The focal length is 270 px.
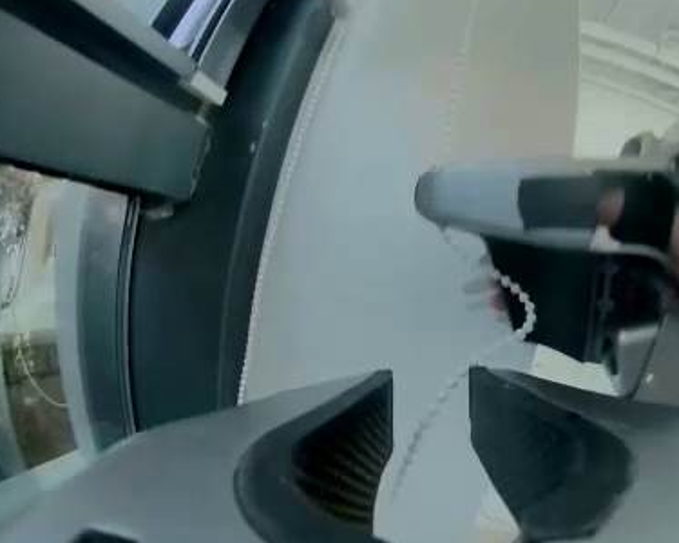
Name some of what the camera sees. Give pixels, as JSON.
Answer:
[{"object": "slack chain", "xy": [529, 314]}]

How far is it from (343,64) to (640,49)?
1952mm

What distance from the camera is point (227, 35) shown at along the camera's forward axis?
0.545 feet

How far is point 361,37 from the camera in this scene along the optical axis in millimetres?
197

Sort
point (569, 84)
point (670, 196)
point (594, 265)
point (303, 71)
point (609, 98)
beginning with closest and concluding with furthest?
point (670, 196) < point (594, 265) < point (569, 84) < point (303, 71) < point (609, 98)

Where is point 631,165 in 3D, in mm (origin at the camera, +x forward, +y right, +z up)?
(51, 92, 34)

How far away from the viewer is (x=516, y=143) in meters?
0.152

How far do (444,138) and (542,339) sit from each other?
0.502ft

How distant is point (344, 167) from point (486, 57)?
147 millimetres

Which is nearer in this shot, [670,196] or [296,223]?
[670,196]

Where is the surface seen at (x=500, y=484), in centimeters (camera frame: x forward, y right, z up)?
(8.5, 5.8, -9.1)

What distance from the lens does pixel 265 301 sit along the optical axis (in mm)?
241

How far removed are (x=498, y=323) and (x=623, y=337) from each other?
0.355 feet

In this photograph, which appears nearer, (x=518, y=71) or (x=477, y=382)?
(x=477, y=382)

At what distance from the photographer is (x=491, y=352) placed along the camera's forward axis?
7.02 inches

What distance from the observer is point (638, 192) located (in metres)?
0.051

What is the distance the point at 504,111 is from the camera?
15.4 centimetres

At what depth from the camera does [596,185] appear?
2.35 inches
